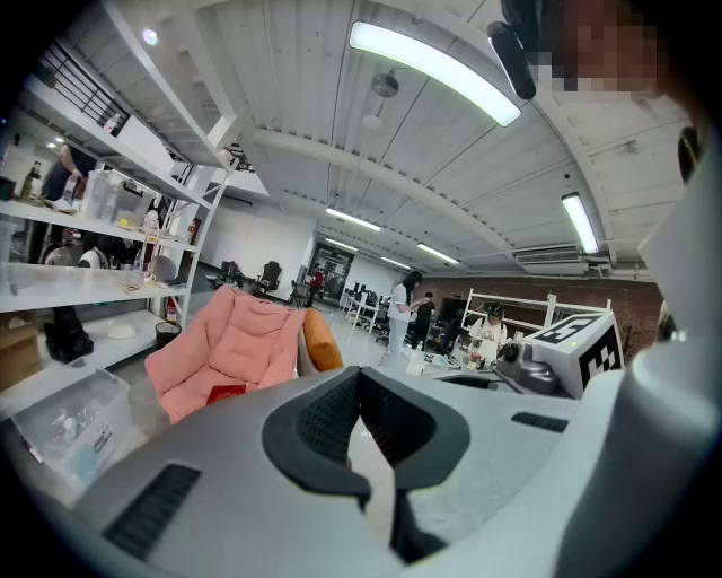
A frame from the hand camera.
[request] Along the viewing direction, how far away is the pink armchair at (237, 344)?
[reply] roughly 87.0 cm
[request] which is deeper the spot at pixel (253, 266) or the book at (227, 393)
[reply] the spot at pixel (253, 266)
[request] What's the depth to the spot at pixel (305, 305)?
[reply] roughly 499.5 cm
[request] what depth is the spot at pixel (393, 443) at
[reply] roughly 6.6 cm
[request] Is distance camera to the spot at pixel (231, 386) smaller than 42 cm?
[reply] no
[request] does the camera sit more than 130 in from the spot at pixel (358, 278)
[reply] yes
